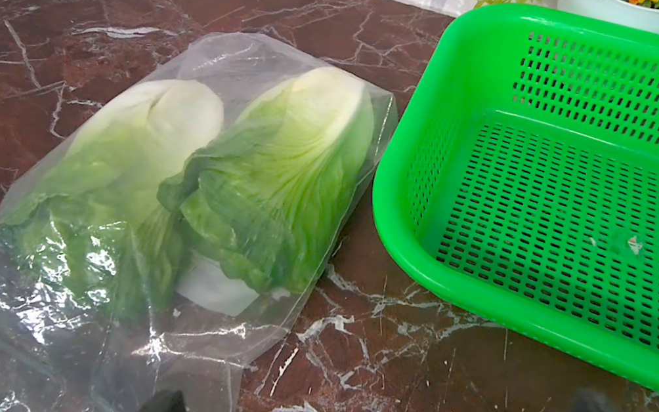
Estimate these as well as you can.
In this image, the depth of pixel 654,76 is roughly 0.34 metres.
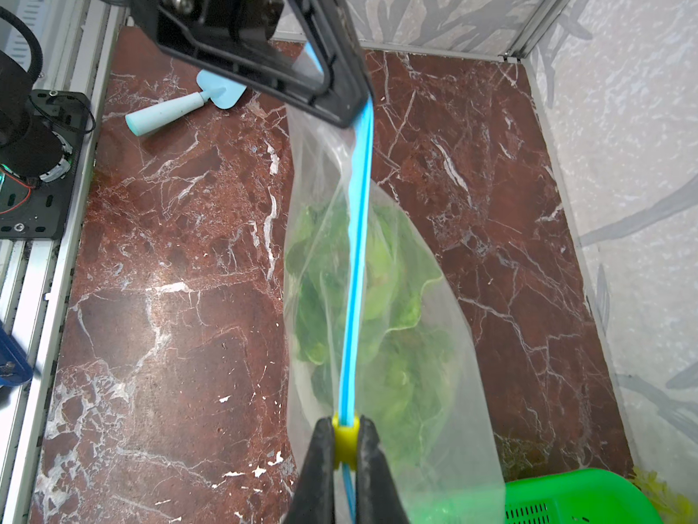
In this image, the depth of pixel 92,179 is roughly 0.38 metres.
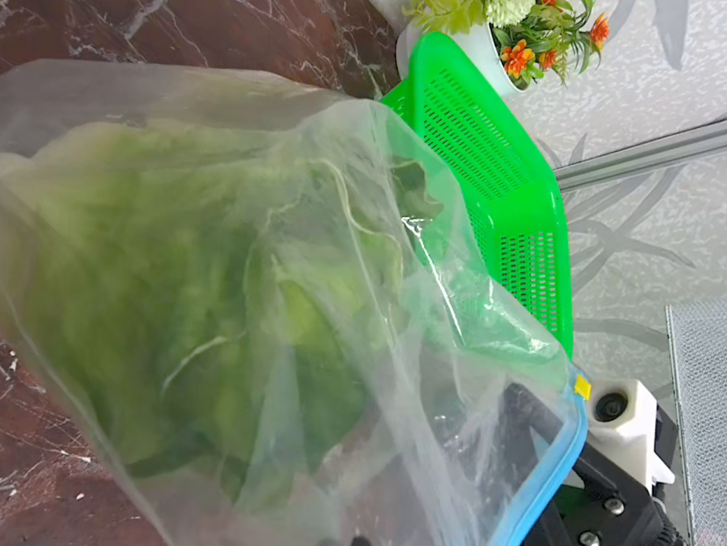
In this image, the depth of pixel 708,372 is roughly 0.66 metres.
